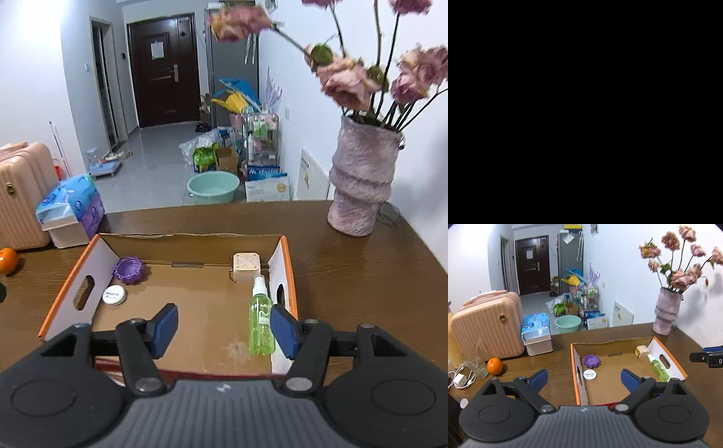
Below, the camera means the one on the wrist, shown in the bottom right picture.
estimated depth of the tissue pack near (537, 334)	0.41m
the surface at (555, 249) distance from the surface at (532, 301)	1.95m
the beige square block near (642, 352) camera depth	0.43m
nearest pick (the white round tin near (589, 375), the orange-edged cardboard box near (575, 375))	the orange-edged cardboard box
